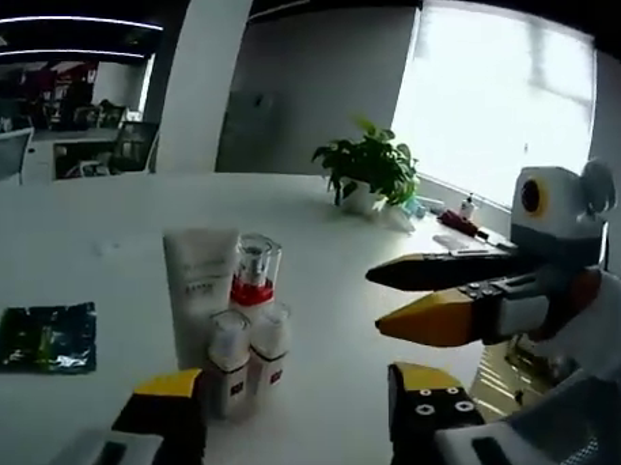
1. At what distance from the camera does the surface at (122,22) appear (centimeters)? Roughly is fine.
303 centimeters
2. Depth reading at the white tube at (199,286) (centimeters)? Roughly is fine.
19 centimeters
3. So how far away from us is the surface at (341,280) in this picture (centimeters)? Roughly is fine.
56 centimeters
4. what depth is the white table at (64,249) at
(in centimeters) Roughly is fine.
39 centimeters
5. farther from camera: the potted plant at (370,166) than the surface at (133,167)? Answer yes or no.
No
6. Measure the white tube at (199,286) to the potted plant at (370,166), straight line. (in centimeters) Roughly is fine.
89 centimeters
